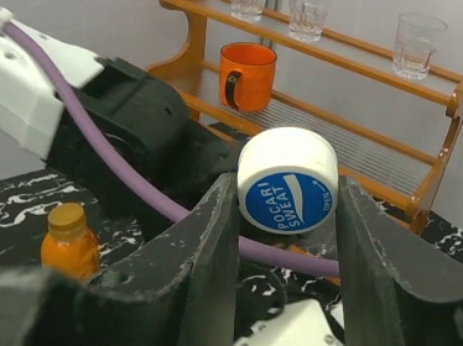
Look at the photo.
Sorting the image centre and the rack at [402, 174] by x descending, which comes first, the centre or the object?
the object
If the blue label at [289, 202] and the bottle at [69, 248] were accidentally swapped, on which side of the blue label at [289, 202] would the bottle at [69, 248] then be, left or right?
right
Slicing the image top to bottom at a point between the bottle at [69, 248] and the mug at [248, 63], would the mug at [248, 63] be in the right or left half?
right
